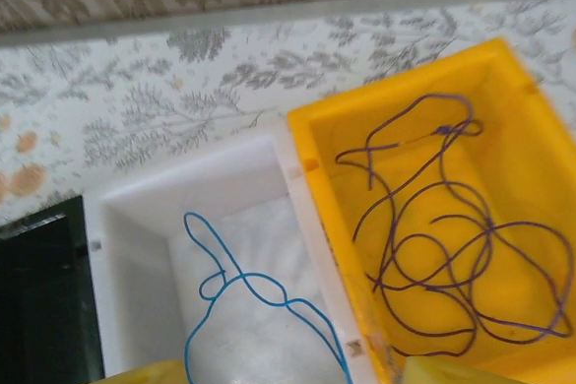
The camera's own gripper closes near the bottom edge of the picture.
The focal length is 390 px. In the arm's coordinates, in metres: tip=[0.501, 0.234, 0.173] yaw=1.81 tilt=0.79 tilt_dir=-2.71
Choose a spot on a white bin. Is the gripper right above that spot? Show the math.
White bin: pixel (244, 181)
Where the gripper would land: (341, 368)
Gap right in the image: about -0.049 m
Gap up in the image: about 0.109 m
Image right, in the arm's axes = (cos(yaw), sin(yaw)) = (cos(1.81), sin(1.81)) = (-0.237, 0.972)
Image up, in the arm's axes = (-sin(yaw), cos(yaw)) = (-0.972, -0.237)
Move = gap right * image right + gap up * image up = -0.049 * (-0.237, 0.972) + 0.109 * (-0.972, -0.237) = (-0.094, -0.073) m
Target = tip + move = (0.501, 0.234) + (-0.094, -0.073) = (0.407, 0.161) m
Distance to move = sqrt((-0.094)^2 + (-0.073)^2) = 0.119 m
Lined up (within 0.02 m)? 0.119 >= 0.02, so no
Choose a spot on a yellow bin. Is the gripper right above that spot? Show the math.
Yellow bin: pixel (518, 157)
Where the gripper would land: (341, 368)
Gap right in the image: about 0.104 m
Gap up in the image: about 0.104 m
Image right, in the arm's axes = (cos(yaw), sin(yaw)) = (cos(1.81), sin(1.81)) = (-0.237, 0.972)
Image up, in the arm's axes = (-sin(yaw), cos(yaw)) = (-0.972, -0.237)
Move = gap right * image right + gap up * image up = 0.104 * (-0.237, 0.972) + 0.104 * (-0.972, -0.237) = (-0.126, 0.076) m
Target = tip + move = (0.501, 0.234) + (-0.126, 0.076) = (0.375, 0.310) m
Distance to move = sqrt((-0.126)^2 + 0.076^2) = 0.147 m
Lined up (within 0.02 m)? 0.147 >= 0.02, so no
